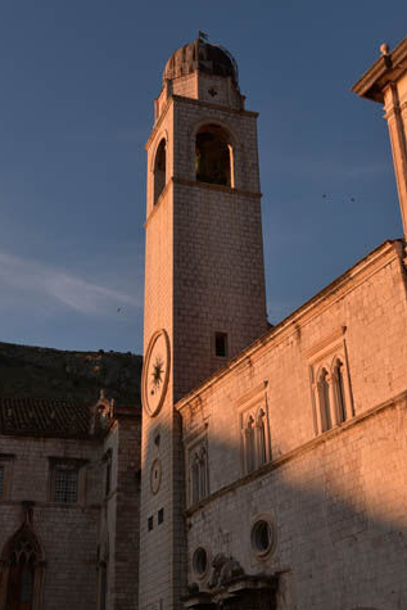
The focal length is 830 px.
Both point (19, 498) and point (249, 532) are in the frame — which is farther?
point (19, 498)

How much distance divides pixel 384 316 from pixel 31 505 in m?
23.1

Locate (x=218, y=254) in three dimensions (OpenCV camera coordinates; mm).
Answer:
(537, -1749, 28772)

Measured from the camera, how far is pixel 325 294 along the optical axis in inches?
742

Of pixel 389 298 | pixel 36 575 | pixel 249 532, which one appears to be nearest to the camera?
pixel 389 298

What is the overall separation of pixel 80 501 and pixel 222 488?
1536 centimetres

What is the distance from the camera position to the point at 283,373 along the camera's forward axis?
20555mm

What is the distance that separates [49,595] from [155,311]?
13.4 m

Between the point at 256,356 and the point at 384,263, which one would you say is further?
the point at 256,356

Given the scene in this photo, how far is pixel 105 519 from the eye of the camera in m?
35.0

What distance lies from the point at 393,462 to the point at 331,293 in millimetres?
4412

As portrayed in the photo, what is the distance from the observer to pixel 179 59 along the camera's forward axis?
110 feet

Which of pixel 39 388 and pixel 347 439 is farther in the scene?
pixel 39 388

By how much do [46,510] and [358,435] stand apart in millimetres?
21860

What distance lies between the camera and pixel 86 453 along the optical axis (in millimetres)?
37163

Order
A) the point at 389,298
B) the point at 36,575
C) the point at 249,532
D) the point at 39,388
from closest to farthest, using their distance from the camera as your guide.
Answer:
the point at 389,298 < the point at 249,532 < the point at 36,575 < the point at 39,388

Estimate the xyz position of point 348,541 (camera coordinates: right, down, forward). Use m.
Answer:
(2.88, 4.68, 16.70)

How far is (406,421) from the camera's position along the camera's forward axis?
51.0 ft

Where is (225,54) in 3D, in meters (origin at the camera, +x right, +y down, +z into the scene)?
(0.91, -10.42, 33.93)

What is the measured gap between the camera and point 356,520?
54.3ft

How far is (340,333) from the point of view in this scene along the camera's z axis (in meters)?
18.2

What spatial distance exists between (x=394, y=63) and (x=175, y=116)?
14.4 metres

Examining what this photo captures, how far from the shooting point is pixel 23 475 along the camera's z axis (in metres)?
35.9
